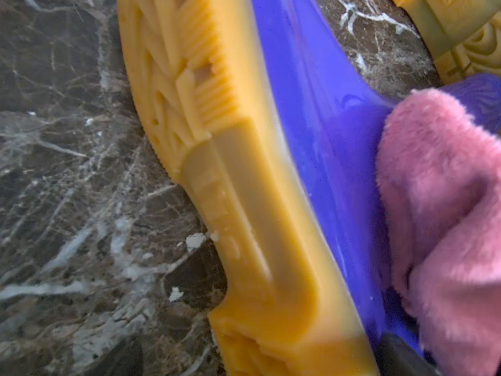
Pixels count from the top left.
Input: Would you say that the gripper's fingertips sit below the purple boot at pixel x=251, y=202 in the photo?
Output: yes
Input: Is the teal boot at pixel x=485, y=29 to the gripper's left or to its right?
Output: right
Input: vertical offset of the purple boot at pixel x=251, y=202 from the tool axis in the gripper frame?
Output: 5.2 centimetres up
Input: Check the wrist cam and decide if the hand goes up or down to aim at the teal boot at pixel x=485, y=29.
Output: up
